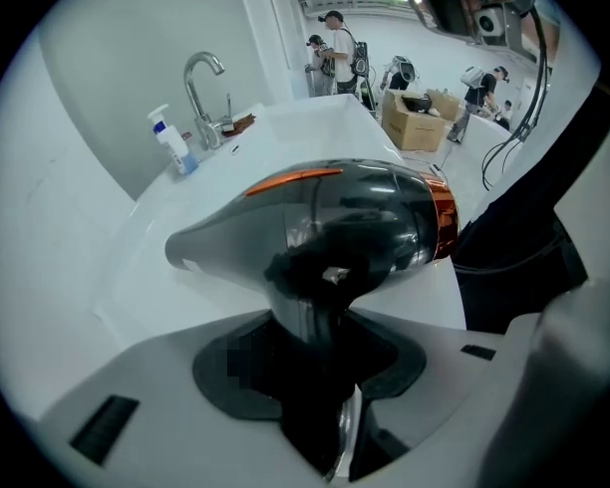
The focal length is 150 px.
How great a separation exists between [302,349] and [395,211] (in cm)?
10.2

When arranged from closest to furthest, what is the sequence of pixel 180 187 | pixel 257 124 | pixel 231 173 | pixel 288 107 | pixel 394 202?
pixel 394 202 < pixel 180 187 < pixel 231 173 < pixel 257 124 < pixel 288 107

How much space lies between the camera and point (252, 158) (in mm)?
455

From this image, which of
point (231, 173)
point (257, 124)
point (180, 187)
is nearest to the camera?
point (180, 187)

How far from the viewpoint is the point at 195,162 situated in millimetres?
302

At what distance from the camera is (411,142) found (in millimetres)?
1424

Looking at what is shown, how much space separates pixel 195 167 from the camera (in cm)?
30.6

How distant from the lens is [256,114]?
57.4 cm

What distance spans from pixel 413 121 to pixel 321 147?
5.665 feet

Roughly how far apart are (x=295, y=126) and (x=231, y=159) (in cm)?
35.0

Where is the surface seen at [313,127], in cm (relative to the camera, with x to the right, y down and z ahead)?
(3.6, -49.2, 53.6)

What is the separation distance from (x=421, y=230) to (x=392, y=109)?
2.31 metres

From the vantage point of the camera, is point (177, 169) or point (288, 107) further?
point (288, 107)

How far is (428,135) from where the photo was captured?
1.29m

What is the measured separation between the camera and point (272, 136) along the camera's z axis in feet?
1.87

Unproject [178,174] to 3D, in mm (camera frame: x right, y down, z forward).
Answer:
(-320, -172, 292)

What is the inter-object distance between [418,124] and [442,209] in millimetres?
2192

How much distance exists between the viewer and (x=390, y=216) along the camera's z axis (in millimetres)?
72

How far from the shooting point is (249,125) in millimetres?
443

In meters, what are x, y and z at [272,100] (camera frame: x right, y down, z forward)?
(-0.290, -1.272, 0.992)

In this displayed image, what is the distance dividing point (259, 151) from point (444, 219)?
1.924ft

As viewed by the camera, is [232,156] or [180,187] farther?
[232,156]

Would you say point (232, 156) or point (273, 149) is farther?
point (273, 149)
